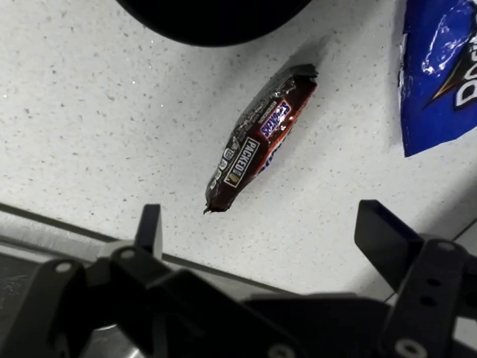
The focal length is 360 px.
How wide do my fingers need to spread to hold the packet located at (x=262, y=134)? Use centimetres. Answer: It's about 3cm across.
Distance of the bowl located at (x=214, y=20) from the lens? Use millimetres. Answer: Looks like 166mm.
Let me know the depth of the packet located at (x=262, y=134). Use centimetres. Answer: I'd estimate 24cm.
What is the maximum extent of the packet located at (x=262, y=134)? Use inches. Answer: 5in or so.
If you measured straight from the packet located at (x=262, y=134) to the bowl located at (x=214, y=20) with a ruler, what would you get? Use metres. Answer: Straight line: 0.09m.
